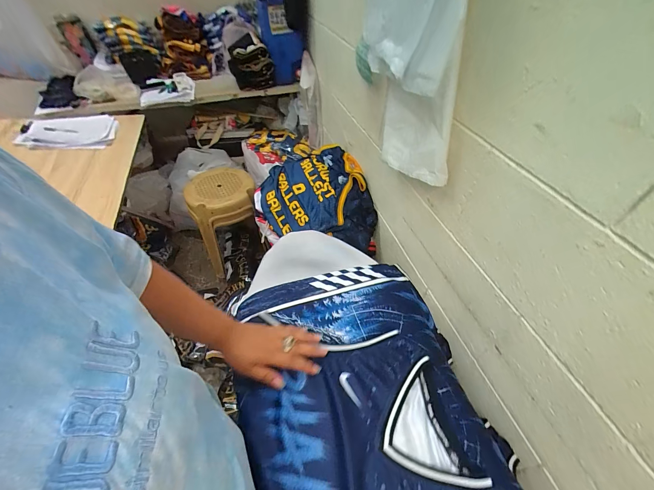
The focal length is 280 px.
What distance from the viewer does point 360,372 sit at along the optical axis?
18.20 inches

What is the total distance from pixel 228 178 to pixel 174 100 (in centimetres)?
49.8

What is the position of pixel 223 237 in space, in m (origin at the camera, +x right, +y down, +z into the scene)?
(-0.587, -0.044, 1.608)

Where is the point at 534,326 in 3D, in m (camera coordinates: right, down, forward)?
(0.350, 0.138, 0.478)

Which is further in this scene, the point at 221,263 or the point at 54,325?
the point at 221,263

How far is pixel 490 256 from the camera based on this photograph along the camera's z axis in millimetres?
546

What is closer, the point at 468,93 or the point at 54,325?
the point at 54,325

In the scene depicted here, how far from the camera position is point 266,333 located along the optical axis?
0.475 metres

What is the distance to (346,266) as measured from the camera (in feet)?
2.054

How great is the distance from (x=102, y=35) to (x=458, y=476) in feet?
6.964

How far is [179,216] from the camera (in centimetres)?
161.1

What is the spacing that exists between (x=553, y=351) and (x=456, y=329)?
0.278m

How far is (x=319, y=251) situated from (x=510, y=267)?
15.77 inches

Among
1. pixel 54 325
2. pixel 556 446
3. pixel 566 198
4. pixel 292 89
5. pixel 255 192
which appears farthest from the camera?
pixel 292 89

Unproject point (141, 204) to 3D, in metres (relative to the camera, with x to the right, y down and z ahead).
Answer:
(-1.050, -0.229, 1.602)

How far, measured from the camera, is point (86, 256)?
203mm

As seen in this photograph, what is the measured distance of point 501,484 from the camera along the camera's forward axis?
380 mm

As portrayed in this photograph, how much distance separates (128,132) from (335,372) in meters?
1.386

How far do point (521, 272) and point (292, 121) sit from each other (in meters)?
1.513

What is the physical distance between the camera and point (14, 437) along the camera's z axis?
12.2 centimetres

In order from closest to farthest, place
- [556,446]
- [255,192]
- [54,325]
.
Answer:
[54,325], [556,446], [255,192]

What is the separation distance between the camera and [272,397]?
1.441ft

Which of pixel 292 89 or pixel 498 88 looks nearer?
pixel 498 88
